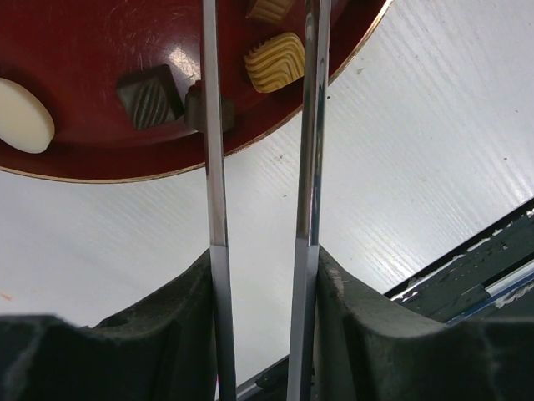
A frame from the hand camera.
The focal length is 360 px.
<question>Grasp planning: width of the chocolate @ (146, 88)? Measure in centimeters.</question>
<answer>roughly 2.7 cm</answer>
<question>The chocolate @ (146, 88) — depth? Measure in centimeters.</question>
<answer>I'd say 17.2 cm.</answer>
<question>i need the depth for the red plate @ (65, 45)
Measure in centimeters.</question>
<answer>The red plate @ (65, 45) sits about 17.4 cm away.</answer>
